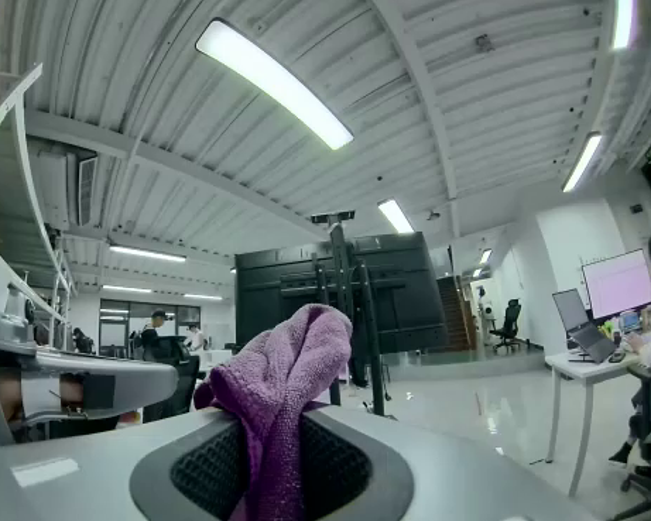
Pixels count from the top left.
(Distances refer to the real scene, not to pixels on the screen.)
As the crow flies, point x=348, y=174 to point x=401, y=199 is 1.05 m.
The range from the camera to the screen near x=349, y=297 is 1.08 m.
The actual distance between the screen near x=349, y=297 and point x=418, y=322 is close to 0.42 m.
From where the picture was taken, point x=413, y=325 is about 1.13 m away.
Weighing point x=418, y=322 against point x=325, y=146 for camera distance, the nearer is point x=418, y=322.
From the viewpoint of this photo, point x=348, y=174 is 2.53 m away.
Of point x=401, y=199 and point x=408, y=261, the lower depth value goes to point x=408, y=261.
